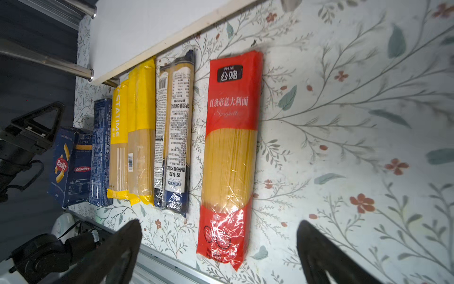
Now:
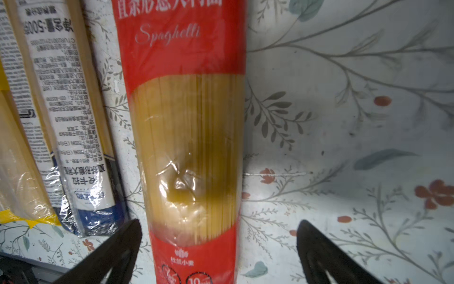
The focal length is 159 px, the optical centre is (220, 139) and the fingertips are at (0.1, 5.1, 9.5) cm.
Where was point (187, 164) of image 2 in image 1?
[226, 170]
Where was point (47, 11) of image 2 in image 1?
[181, 101]
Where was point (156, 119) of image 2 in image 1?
[216, 146]
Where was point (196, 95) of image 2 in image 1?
[234, 137]
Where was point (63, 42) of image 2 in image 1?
[184, 112]
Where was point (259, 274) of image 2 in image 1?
[262, 257]
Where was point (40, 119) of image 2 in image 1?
[164, 142]
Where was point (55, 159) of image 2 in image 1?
[164, 162]
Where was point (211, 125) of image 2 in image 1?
[239, 151]
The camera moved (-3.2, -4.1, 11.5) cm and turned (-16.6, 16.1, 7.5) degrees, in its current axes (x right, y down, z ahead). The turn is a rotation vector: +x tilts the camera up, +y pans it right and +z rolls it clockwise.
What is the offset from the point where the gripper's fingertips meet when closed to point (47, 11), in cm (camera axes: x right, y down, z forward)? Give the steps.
Match in image 1: (181, 101)
Lens distortion: small, but non-square pixels can throw off triangulation
Depth ≈ 11.3 cm
Right of the camera ≈ -12.3 cm
Down from the camera ≈ -8.5 cm
From the fingertips = (right, down, depth) − fingertips = (-12.3, -8.5, 11.3) − (0.1, 5.1, 9.5) = (-12.4, -13.6, 1.8) cm
Between the fingers? no
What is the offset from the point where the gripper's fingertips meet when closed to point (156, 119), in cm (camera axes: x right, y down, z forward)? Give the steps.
Match in image 1: (216, 146)
Lens distortion: small, but non-square pixels can throw off triangulation
Depth ≈ 10.2 cm
Right of the camera = (x − centre x) × depth ÷ focal length = (156 − 220) × 10.2 ÷ 159 = -4.1 cm
Down from the camera = (y − centre y) × depth ÷ focal length = (119 − 139) × 10.2 ÷ 159 = -1.3 cm
From the fingertips = (right, down, depth) − fingertips = (-4.1, -1.3, 10.2) − (0.1, 5.1, 9.5) = (-4.2, -6.4, 0.7) cm
Between the fingers? no
